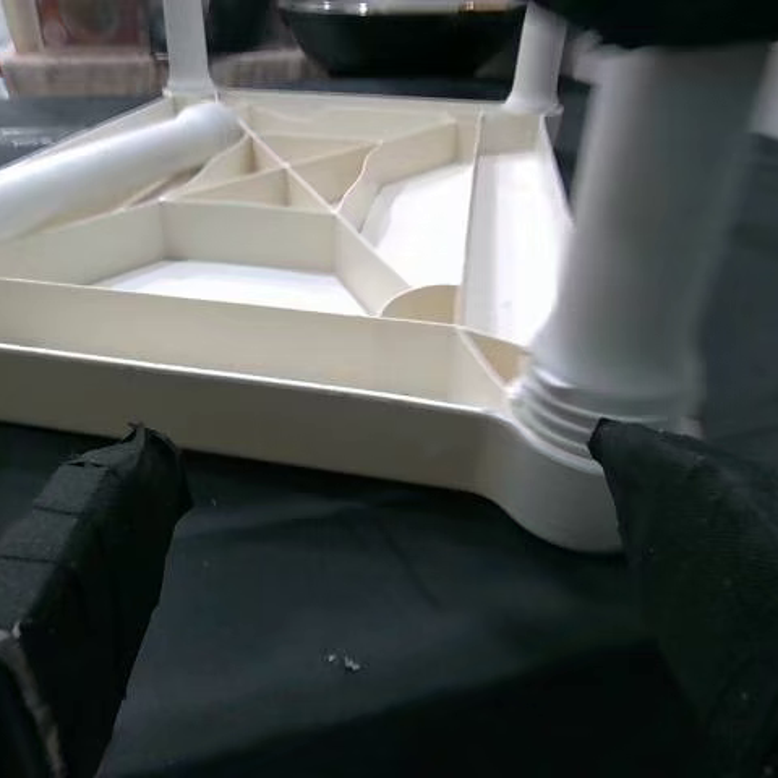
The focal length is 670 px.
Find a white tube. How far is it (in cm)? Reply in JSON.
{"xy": [670, 120], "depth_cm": 13.3}
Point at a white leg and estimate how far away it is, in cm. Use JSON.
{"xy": [183, 41], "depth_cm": 55.6}
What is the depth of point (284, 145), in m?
0.441
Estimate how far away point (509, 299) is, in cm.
30.8
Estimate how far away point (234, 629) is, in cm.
17.0
